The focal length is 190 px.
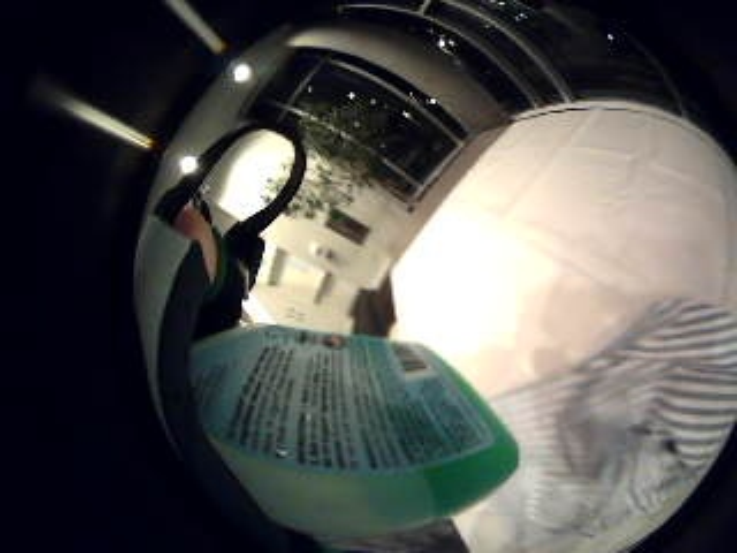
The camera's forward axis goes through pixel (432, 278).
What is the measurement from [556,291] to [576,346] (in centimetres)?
7.7

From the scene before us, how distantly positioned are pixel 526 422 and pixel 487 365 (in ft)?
0.329

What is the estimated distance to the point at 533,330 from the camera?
21.1 centimetres

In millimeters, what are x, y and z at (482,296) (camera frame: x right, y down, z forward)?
(86, 30, 316)

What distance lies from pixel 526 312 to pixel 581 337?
0.087 meters

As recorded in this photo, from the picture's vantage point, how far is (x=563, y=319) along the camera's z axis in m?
0.183

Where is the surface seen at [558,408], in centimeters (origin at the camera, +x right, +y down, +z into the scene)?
(13.1, 13.5, 13.4)

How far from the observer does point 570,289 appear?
0.627 ft

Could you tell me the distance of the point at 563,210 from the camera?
251 millimetres

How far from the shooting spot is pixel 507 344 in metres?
0.232

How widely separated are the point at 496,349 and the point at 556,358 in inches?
3.53

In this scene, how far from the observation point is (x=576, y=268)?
19.3 cm

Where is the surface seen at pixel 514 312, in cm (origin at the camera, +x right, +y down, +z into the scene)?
(11.6, 4.7, 24.7)

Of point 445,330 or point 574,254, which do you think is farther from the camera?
point 445,330

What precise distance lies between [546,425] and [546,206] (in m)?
0.336

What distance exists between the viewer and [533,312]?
22.3cm

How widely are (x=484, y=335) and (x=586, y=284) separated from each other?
6.36 inches

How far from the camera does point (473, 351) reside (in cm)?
27.2

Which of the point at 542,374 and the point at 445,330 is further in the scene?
the point at 445,330

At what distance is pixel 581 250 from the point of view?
0.200 meters
